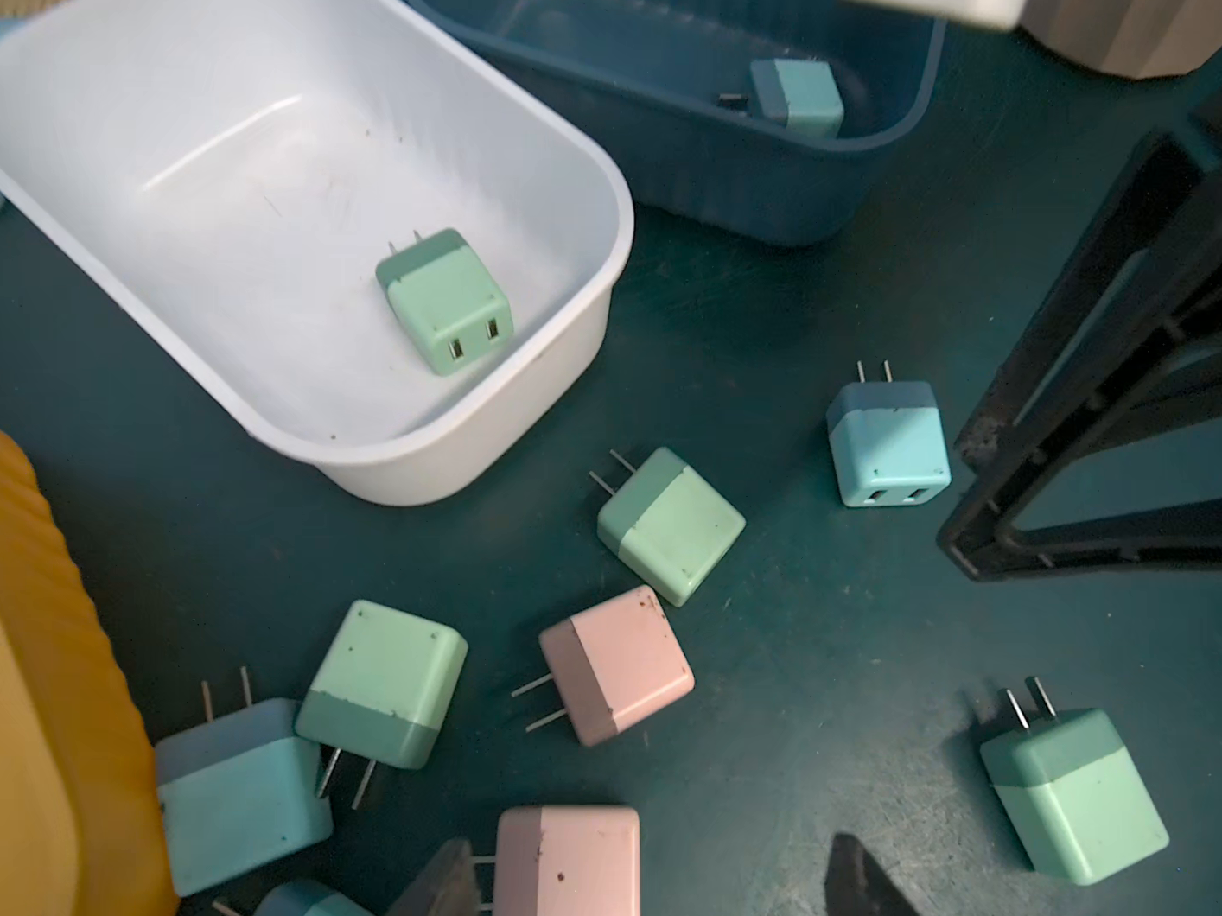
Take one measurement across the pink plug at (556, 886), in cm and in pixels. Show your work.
Physical span ≈ 4.6 cm
Edges: (493, 886), (640, 886)
Apparent span = 640 − 493 = 147 px
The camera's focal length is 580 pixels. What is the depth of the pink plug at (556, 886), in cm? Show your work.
Depth = focal length × physical span ÷ apparent span = 580 × 4.6 ÷ 147 = 18.1 cm
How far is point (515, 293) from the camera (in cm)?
26.9
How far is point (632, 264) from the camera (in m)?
0.282
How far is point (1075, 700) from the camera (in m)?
0.231
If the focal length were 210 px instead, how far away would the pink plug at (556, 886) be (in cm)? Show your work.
Depth = focal length × physical span ÷ apparent span = 210 × 4.6 ÷ 147 = 6.6 cm
